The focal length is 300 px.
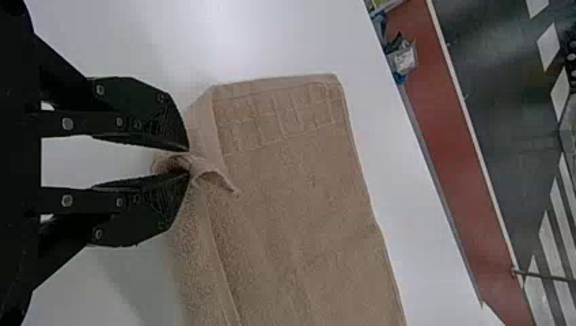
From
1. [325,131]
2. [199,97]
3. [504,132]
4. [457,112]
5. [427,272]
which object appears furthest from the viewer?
[504,132]

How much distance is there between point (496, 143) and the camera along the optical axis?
310.6cm

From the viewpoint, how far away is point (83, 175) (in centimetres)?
23.2

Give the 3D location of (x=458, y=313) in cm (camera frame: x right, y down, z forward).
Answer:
(31.9, 28.3, 54.5)

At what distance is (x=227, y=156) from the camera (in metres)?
0.298

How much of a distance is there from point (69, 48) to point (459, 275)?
0.679 meters

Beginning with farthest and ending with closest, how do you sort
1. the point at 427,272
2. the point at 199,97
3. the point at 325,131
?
the point at 427,272 → the point at 325,131 → the point at 199,97

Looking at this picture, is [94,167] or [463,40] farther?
[463,40]

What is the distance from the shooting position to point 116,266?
0.241 m

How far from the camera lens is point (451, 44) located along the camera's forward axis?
2.693 m

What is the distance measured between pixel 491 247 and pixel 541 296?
4.767ft

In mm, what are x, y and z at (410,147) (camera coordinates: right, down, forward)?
(213, -25, 510)

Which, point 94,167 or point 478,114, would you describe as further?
point 478,114

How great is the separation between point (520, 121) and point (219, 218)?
468.6 centimetres

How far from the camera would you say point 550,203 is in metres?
4.124

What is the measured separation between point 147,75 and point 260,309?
252 mm

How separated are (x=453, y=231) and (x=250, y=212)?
2389 millimetres

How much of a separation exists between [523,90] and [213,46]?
506.0 cm

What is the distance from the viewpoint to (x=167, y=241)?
267mm

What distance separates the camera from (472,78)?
290.2cm

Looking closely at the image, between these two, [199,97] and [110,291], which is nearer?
[110,291]

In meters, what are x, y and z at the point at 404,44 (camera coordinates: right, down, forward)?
(0.748, -0.760, 1.888)

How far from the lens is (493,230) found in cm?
275.7
